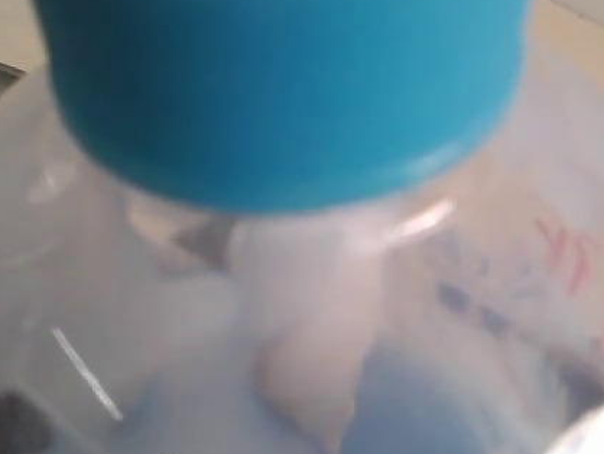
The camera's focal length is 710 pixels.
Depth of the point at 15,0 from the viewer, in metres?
0.324
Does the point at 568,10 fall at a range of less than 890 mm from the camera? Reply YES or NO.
YES.
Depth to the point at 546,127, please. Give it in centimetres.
36.5
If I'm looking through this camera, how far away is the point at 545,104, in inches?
14.9
